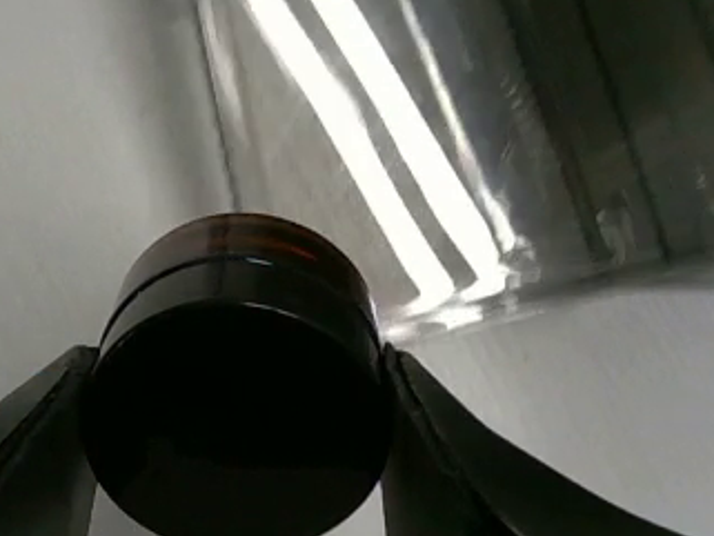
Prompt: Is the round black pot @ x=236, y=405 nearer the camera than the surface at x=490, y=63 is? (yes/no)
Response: Yes.

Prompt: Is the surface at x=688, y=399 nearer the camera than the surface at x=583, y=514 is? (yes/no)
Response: No.

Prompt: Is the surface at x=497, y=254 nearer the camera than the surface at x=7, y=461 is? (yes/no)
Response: No.

